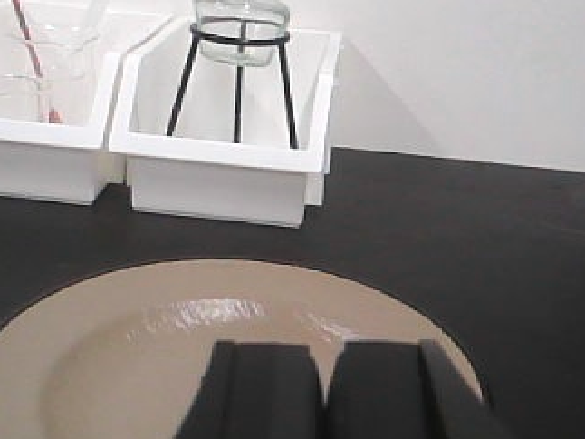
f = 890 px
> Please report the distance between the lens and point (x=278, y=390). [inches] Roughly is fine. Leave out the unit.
4
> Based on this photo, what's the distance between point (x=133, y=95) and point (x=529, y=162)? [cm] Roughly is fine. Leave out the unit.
40
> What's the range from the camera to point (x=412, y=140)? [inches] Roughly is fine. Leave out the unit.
34
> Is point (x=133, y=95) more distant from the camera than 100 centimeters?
No.
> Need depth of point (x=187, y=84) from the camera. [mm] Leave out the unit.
726
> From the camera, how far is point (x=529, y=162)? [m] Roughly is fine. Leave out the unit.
0.85
